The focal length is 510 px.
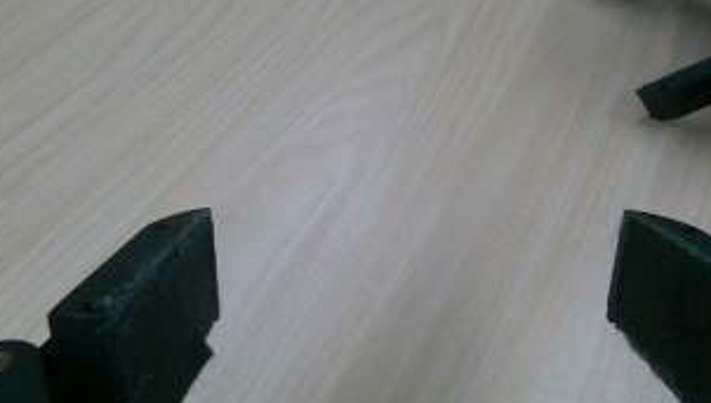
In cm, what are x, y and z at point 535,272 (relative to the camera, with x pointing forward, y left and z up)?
(20.6, -7.4, -2.9)

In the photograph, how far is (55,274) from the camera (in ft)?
0.662

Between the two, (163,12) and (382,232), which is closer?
(382,232)

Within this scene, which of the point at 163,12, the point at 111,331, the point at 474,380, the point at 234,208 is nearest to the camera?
the point at 111,331

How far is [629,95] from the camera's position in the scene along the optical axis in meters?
0.260

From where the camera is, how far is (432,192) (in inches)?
8.90

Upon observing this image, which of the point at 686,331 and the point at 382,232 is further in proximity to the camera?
the point at 382,232

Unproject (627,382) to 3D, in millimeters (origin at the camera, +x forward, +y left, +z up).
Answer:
(184, -100, -67)

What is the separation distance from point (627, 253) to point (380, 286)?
122mm

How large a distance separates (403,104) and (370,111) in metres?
0.017

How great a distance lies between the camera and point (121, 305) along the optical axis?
6.6 centimetres

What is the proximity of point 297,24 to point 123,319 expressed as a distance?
244 mm

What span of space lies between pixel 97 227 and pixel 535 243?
0.182 metres

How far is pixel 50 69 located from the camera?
0.853 feet

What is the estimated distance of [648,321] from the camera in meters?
0.084

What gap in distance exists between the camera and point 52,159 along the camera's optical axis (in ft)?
0.758

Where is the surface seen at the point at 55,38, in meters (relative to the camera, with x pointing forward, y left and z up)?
(0.272, 0.157, 0.085)

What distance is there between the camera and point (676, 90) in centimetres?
22.9

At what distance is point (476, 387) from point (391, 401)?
1.23 inches

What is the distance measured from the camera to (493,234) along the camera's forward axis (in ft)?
0.706

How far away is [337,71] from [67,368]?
0.219 metres

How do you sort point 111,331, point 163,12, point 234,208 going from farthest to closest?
point 163,12 → point 234,208 → point 111,331

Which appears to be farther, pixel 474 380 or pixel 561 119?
pixel 561 119
